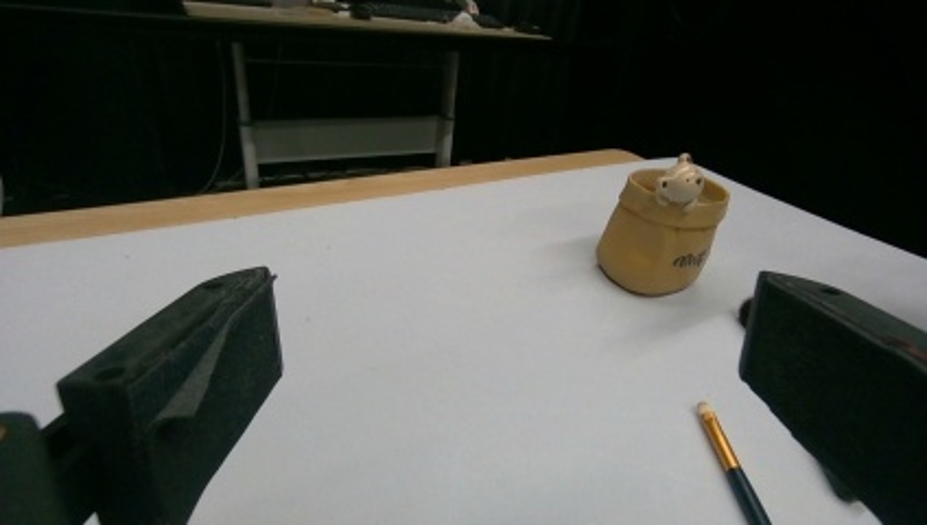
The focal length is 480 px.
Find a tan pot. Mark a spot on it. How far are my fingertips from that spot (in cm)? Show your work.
Where the fingertips would meet: pixel (504, 294), depth ≈ 11.4 cm
Tan pot: pixel (654, 243), depth ≈ 34.1 cm
Ahead = object depth − fingertip depth = 34.1 − 11.4 = 22.7 cm
Right of the fingertips ≈ 12.8 cm
Down from the fingertips ≈ -2.1 cm
Distance = √(ahead² + right² + down²) = √(22.7² + 12.8² + (-2.1)²) = 26.1 cm
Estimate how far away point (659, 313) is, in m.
0.347
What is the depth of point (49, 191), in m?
1.417
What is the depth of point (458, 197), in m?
0.487
